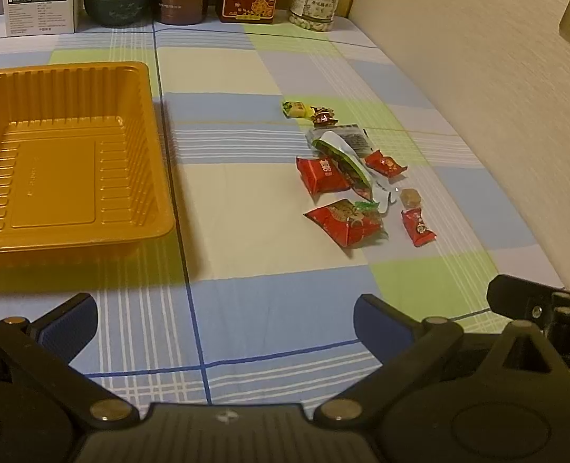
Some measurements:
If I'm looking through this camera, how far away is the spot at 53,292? Roughly 28.1 cm.
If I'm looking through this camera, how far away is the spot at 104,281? Roughly 30.3 cm.
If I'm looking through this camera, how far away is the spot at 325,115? Roughly 51.5 cm.
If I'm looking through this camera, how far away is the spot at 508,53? Roughly 47.8 cm.
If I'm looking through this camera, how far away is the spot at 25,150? Roughly 36.5 cm.
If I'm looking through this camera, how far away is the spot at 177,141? Roughly 43.5 cm.
